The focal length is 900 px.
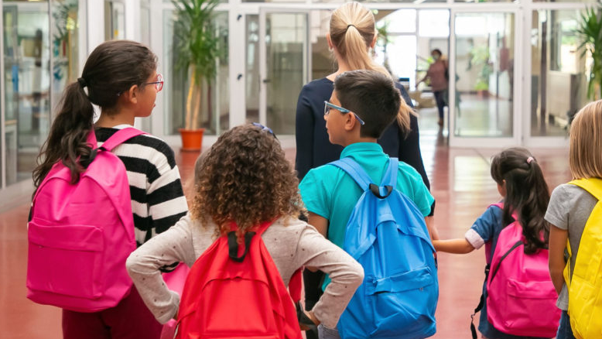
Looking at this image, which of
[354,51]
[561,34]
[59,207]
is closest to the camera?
[59,207]

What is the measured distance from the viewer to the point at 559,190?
238cm

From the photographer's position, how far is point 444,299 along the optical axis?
492 centimetres

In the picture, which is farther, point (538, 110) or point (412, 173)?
point (538, 110)

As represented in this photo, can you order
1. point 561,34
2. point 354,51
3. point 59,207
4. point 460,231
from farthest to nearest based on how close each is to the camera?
point 561,34 → point 460,231 → point 354,51 → point 59,207

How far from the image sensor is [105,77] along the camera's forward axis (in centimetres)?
226

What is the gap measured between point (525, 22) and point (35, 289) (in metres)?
13.1

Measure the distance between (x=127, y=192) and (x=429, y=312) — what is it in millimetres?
767

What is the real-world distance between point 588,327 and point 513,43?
12444 millimetres

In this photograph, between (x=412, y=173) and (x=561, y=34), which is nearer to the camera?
(x=412, y=173)

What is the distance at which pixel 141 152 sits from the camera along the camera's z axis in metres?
2.21

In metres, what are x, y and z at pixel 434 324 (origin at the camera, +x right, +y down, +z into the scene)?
(0.33, 0.38, 2.19)

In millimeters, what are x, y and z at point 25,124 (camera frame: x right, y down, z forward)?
(-2788, -458, 9291)

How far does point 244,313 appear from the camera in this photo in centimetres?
188

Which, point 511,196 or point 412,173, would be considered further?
point 511,196

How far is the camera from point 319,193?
2.27 meters

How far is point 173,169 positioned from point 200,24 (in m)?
12.0

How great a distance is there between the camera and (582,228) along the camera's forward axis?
2345mm

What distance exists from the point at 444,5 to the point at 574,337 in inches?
502

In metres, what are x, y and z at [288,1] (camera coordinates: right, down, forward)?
(-0.21, -2.76, 14.90)

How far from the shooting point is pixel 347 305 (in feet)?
6.76

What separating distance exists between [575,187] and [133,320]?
119cm

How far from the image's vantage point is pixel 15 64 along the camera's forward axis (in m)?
8.91
